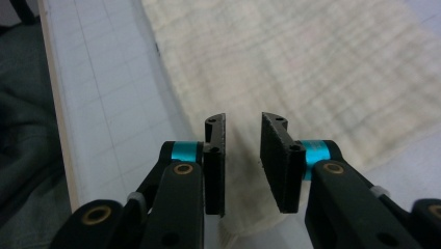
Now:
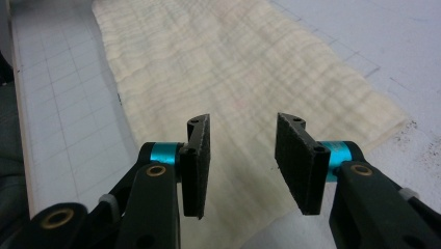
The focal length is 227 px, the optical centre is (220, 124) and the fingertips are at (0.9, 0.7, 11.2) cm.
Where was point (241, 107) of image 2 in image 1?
[294, 68]
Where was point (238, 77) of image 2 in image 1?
[292, 34]
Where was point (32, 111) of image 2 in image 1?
[63, 56]
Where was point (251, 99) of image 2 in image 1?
[305, 60]
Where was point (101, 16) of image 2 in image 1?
out of view
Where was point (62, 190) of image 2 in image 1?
[97, 139]
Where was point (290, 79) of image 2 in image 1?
[356, 40]
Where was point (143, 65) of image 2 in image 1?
[183, 14]
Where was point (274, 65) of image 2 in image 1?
[336, 23]
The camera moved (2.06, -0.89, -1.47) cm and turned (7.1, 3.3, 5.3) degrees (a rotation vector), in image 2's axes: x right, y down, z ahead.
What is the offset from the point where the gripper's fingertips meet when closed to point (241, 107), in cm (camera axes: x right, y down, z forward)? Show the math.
Same point in image 1: (294, 68)
Lens distortion: small
Corrected for the turn = (294, 68) rotated by (-7.1, -3.3, -5.3) degrees = (274, 92)
Parallax in x = 274 − 241 = 33 px
Pixels from centre = 274 − 220 = 54 px
Depth = (focal length × move right − pixels from centre × move ahead) ÷ parallax = (227 × 2.06 − 54 × (-1.47)) ÷ 33 = (467.62 − (-79.38)) ÷ 33 = 547 ÷ 33 = 16.6 cm
Right of the camera = (x − centre x) × depth ÷ focal length = (241 − 220) × 16.6 ÷ 227 = 1.5 cm
Down from the camera = (y − centre y) × depth ÷ focal length = (107 − 124) × 16.6 ÷ 227 = -1.2 cm
Offset = (right, down, depth) − fingertips = (1.5, -1.2, 16.6) − (0.9, 0.7, 11.2) = (0.6, -1.9, 5.4) cm
Would the fingertips close on that exact spot? no
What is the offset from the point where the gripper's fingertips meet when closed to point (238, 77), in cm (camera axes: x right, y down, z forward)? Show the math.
Same point in image 1: (292, 34)
Lens distortion: small
Corrected for the turn = (292, 34) rotated by (-7.1, -3.3, -5.3) degrees = (268, 61)
Parallax in x = 268 − 238 = 30 px
Pixels from centre = 268 − 220 = 48 px
Depth = (focal length × move right − pixels from centre × move ahead) ÷ parallax = (227 × 2.06 − 48 × (-1.47)) ÷ 30 = (467.62 − (-70.56)) ÷ 30 = 538.18 ÷ 30 = 17.9 cm
Right of the camera = (x − centre x) × depth ÷ focal length = (238 − 220) × 17.9 ÷ 227 = 1.4 cm
Down from the camera = (y − centre y) × depth ÷ focal length = (77 − 124) × 17.9 ÷ 227 = -3.7 cm
Offset = (right, down, depth) − fingertips = (1.4, -3.7, 17.9) − (0.9, 0.7, 11.2) = (0.5, -4.4, 6.7) cm
Would the fingertips close on that exact spot? no
